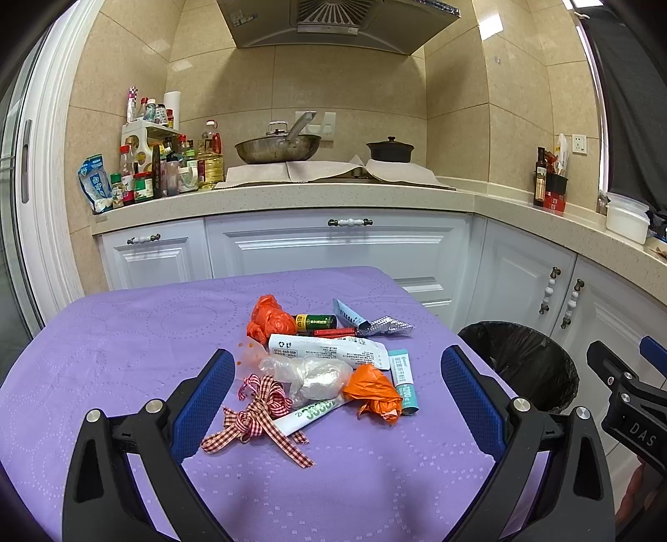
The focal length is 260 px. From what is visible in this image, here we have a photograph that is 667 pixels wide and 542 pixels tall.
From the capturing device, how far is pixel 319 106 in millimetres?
983

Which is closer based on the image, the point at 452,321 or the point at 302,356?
the point at 302,356

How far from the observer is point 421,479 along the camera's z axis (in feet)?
0.48

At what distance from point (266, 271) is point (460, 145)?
2.957 feet

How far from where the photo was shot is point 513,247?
0.57 meters

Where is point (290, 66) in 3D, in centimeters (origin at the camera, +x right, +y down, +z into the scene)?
(-22.0, -99.9, 87.0)

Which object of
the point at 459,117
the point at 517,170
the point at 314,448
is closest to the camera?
the point at 314,448

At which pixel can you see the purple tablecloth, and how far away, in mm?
(125, 333), 290 mm

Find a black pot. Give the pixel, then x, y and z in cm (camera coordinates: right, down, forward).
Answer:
(390, 150), at (19.5, -47.8, 84.1)

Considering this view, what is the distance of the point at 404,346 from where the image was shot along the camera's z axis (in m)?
0.30

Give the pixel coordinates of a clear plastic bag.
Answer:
(313, 375)

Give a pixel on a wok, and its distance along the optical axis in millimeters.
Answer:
[277,148], 714 millimeters

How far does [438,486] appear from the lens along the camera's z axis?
0.14 meters

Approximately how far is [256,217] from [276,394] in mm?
511

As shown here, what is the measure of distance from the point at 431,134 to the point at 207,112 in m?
1.09

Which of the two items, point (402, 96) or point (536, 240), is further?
point (402, 96)

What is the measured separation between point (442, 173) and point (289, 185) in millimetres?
792

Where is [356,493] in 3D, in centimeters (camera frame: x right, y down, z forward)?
(1.4, 15.7, 14.0)

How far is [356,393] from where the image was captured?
20.5 cm

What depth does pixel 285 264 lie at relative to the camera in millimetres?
686

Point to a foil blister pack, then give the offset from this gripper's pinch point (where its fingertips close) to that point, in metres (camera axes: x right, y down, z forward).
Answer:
(388, 326), offset (0.063, 0.022, 0.178)

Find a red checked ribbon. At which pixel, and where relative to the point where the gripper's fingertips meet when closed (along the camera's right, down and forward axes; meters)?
(259,412), offset (-0.064, 0.074, 0.052)

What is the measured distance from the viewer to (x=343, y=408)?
0.22 m
